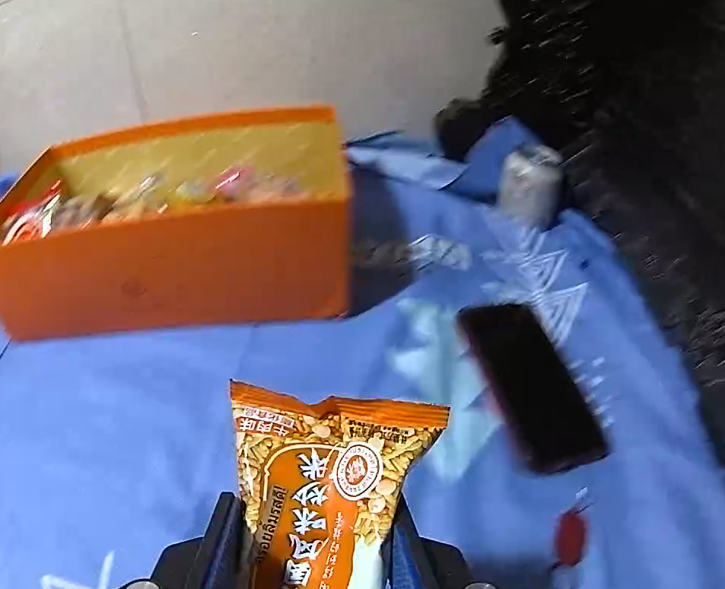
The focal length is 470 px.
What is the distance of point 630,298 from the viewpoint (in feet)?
1.355

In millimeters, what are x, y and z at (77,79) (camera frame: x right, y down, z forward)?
(-372, -319, 513)

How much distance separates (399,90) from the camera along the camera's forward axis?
577 mm

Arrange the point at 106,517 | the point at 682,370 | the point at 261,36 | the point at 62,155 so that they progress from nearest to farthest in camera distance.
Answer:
the point at 106,517, the point at 682,370, the point at 62,155, the point at 261,36

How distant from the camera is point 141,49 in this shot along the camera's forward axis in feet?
1.656

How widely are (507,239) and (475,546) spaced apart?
32.8 cm

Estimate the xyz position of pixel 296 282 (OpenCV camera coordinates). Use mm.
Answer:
(-51, -10, 364)

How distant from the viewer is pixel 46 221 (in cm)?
34.5

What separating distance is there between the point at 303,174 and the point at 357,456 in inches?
18.21

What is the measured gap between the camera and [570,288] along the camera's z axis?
0.427m

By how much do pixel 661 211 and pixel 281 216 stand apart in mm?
347

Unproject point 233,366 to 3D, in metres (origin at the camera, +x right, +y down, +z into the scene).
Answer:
(-0.101, 0.055, 0.353)

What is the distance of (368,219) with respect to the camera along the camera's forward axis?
0.509m

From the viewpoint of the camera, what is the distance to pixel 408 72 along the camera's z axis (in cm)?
56.0

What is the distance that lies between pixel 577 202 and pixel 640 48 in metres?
0.203

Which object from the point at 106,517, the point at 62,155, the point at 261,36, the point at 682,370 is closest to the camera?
the point at 106,517

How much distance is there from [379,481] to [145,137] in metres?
0.495

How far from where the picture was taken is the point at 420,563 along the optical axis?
0.264ft

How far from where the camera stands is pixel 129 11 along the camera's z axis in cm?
46.6

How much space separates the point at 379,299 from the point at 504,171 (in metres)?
0.222

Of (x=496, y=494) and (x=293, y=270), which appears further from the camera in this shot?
(x=293, y=270)

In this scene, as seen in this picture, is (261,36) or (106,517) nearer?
(106,517)

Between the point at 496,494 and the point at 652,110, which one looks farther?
the point at 652,110
